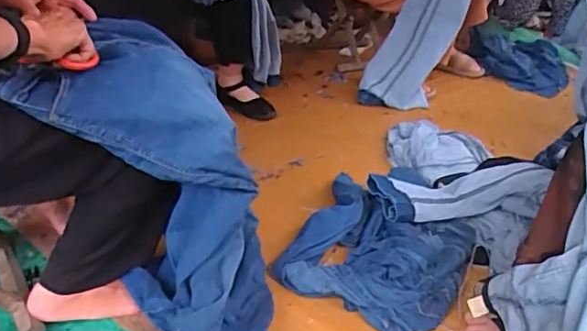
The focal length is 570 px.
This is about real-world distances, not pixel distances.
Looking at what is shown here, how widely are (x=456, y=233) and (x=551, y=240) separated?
15.48 inches

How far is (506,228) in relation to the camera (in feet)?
3.826

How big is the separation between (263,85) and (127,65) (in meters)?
0.898

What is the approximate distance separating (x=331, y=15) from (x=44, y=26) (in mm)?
1625

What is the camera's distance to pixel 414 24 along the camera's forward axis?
1.762 m

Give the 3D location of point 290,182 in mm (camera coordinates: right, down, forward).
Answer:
(-5, 42, 1353)

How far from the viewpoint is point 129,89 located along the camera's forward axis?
786 millimetres

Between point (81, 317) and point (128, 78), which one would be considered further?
point (81, 317)

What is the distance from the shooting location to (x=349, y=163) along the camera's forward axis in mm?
1407

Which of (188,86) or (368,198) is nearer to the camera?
(188,86)

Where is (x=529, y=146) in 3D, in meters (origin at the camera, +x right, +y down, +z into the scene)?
(0.758, -0.062, 1.776)

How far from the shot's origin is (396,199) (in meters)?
1.123

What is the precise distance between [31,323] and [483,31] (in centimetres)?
193.4

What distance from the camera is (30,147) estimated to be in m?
0.741

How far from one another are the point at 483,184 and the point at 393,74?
25.77 inches

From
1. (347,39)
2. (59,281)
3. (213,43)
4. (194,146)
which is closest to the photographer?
(194,146)

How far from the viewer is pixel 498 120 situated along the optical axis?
186.3 centimetres

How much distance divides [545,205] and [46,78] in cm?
67.4

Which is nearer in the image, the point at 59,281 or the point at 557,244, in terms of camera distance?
the point at 557,244

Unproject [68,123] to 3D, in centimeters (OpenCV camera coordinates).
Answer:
(-28.1, -5.3, 74.1)

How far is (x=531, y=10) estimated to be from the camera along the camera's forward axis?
2189 mm

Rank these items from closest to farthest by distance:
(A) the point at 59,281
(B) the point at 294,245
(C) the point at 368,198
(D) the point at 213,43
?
(A) the point at 59,281 < (B) the point at 294,245 < (C) the point at 368,198 < (D) the point at 213,43

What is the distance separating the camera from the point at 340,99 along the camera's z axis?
1.780 m
